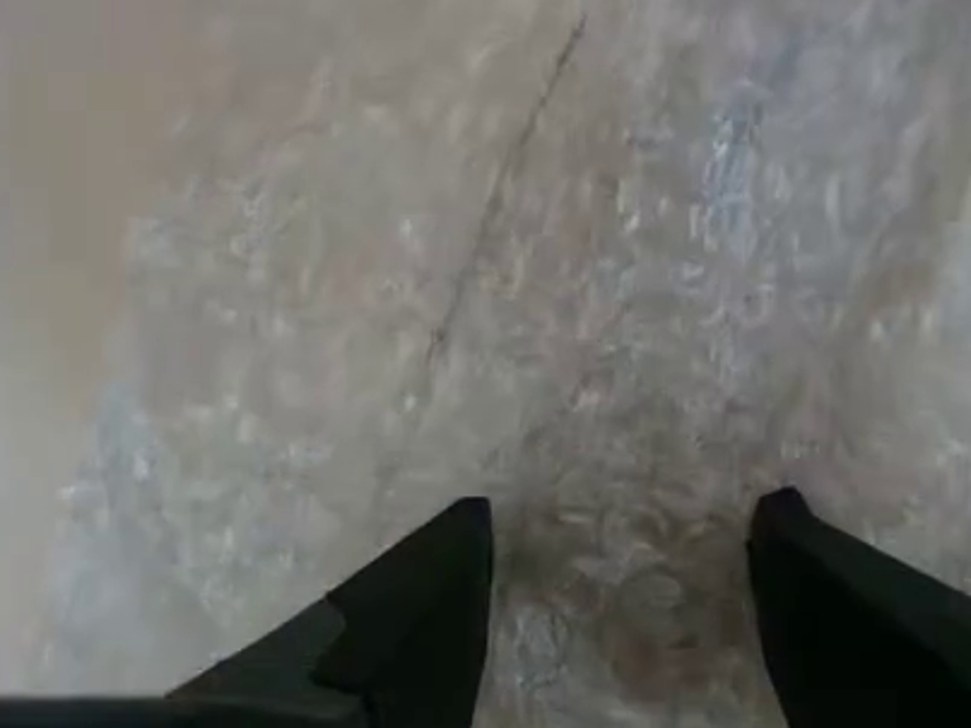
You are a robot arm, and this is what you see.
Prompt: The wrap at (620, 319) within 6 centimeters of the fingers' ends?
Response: yes

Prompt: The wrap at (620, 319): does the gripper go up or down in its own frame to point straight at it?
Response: up

